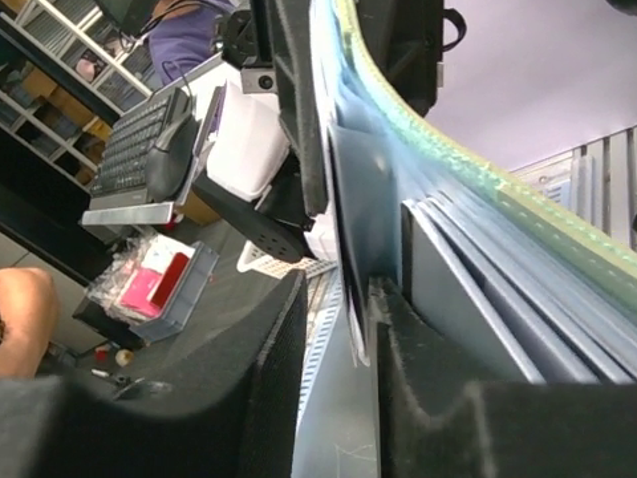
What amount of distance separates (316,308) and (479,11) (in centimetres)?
52.1

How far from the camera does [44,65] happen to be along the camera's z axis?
404.7 centimetres

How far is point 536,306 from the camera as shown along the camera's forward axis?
101 mm

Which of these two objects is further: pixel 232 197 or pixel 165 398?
pixel 232 197

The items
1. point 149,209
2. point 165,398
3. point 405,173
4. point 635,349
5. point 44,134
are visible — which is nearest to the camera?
point 165,398

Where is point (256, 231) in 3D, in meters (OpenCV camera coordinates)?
(-0.056, -0.007, 0.535)

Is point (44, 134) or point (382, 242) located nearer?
point (382, 242)

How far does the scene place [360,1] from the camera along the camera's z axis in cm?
16.6

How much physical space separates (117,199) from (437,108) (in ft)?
1.44

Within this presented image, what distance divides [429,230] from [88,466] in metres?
0.08

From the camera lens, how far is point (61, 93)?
4.21m

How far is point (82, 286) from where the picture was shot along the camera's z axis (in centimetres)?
419.1

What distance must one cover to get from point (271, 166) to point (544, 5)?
0.36 metres

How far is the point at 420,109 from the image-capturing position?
0.21m

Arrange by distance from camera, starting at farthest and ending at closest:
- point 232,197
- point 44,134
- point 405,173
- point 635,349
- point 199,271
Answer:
1. point 44,134
2. point 199,271
3. point 232,197
4. point 405,173
5. point 635,349

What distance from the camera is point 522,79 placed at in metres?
0.67

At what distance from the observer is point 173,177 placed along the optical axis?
59.1 centimetres

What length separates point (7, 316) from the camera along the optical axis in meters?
1.06

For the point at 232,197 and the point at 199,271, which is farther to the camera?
the point at 199,271

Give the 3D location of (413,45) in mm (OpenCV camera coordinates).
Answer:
(33, -67, 193)

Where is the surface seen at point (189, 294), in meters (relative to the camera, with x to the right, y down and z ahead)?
(-0.807, 0.342, 3.703)

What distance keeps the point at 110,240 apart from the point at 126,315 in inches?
38.51

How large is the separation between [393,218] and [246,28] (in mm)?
228
